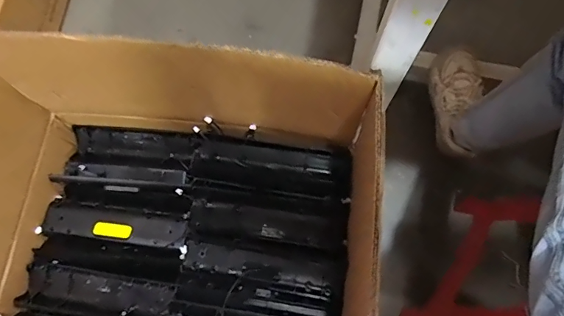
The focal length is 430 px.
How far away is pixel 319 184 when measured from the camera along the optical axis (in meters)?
0.719

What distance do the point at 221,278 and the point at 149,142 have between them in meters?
0.306

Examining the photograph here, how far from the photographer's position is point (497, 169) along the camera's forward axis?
948 millimetres

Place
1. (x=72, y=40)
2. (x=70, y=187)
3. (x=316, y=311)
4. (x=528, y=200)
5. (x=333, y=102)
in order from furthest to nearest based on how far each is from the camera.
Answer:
(x=528, y=200), (x=70, y=187), (x=316, y=311), (x=333, y=102), (x=72, y=40)

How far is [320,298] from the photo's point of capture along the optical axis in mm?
664

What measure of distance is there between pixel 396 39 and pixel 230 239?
0.408 m

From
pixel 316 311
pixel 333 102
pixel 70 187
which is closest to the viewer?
pixel 333 102

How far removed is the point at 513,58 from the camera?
2.996ft

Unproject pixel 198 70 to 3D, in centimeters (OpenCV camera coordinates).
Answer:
(-10.7, -11.1, 55.0)

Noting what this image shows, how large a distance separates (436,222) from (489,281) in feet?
0.529

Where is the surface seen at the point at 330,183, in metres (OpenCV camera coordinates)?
(0.080, 0.042, 0.717)

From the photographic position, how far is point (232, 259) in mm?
672

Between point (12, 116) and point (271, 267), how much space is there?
0.457 meters

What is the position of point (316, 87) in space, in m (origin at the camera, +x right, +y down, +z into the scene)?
(0.042, -0.086, 0.526)

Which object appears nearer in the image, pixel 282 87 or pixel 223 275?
pixel 282 87

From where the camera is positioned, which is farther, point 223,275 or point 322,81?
point 223,275

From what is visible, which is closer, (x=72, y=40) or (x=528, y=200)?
(x=72, y=40)

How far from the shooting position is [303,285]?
668mm

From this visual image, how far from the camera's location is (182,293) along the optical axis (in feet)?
2.184

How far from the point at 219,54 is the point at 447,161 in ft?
2.210

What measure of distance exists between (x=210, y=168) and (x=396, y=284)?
1.787 ft

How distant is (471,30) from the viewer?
2.945 ft

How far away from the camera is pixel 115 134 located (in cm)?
80.8
